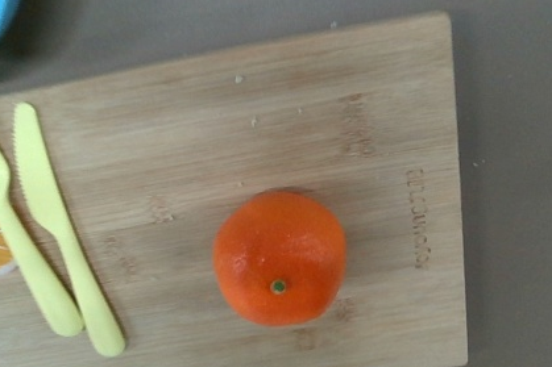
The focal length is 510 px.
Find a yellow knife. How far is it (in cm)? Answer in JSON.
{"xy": [38, 183], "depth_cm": 29.5}
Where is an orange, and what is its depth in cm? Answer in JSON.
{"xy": [278, 250], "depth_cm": 26.1}
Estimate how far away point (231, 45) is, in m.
0.282
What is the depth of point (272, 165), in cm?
29.7
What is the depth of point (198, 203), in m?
0.306
